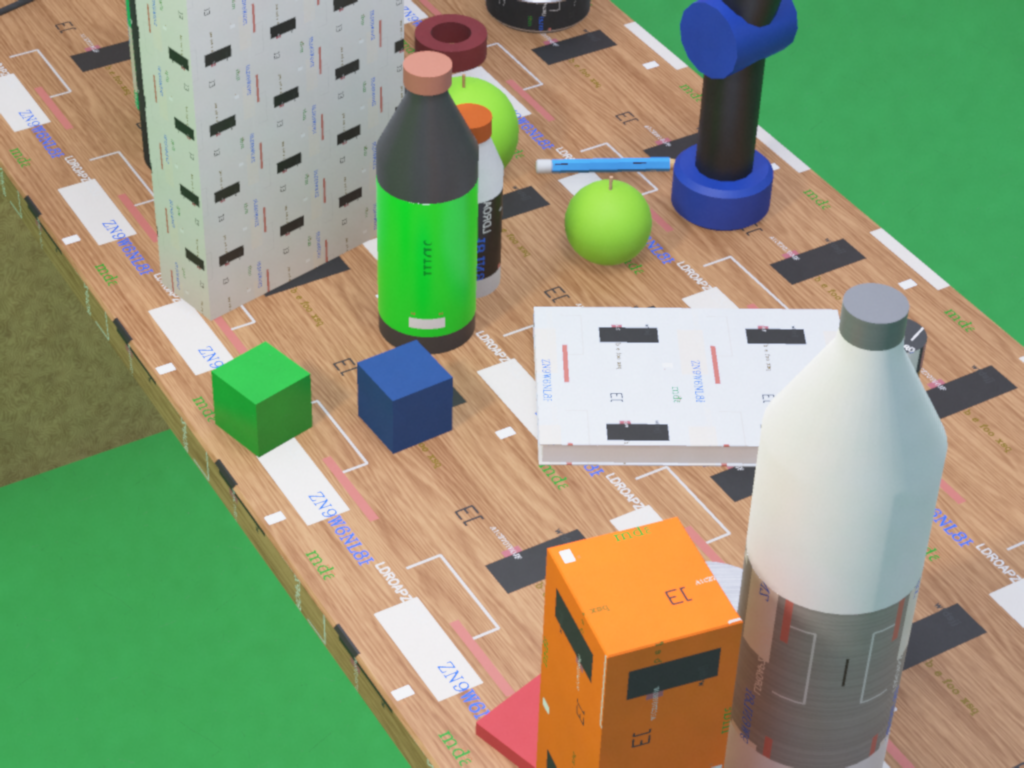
Prompt: In terms of distance to the camera, which is greater: the bottle at pixel (836, 547) or the book at pixel (665, 381)?
Response: The book

Prompt: Which would the camera see as farther away: the spot at pixel (41, 565) or the block at pixel (405, 396)?
Response: The spot at pixel (41, 565)

Prompt: Is the cube at pixel (262, 399) or the spot at pixel (774, 568) the nearer one?
Response: The spot at pixel (774, 568)

Prompt: How far away from the viewer does the spot at pixel (931, 273) sit (metres)?
Response: 1.55 meters

Prompt: Give me the range from the camera to the spot at pixel (647, 551). Use metres.
Response: 1.05 meters

Prompt: Does the spot at pixel (186, 170) fall at a range of less than 1 meter from the camera? (Y/N)
Response: N

Prompt: What is the depth value of the spot at pixel (287, 184) (metres)?
Response: 1.47 meters

